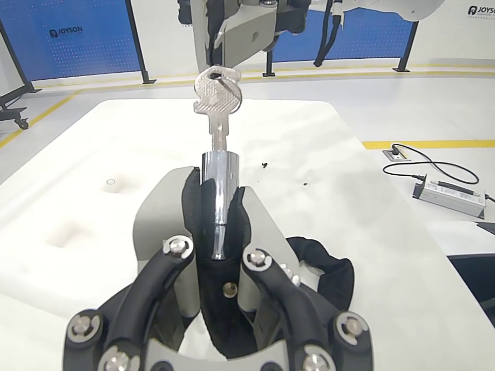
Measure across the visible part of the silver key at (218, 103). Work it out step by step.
Physical span ≈ 4.2 cm
Opposite edges: (218, 66), (218, 150)
Apparent span = 150 - 66 = 84 px
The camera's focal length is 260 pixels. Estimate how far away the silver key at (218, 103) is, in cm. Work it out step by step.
Distance = focal length × physical span / apparent span = 260 × 4.2 / 84 = 13.0 cm
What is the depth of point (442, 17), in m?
2.563
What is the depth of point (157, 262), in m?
0.082
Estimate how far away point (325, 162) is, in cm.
42.4
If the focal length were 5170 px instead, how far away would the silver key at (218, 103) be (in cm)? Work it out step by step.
Distance = focal length × physical span / apparent span = 5170 × 4.2 / 84 = 258.5 cm
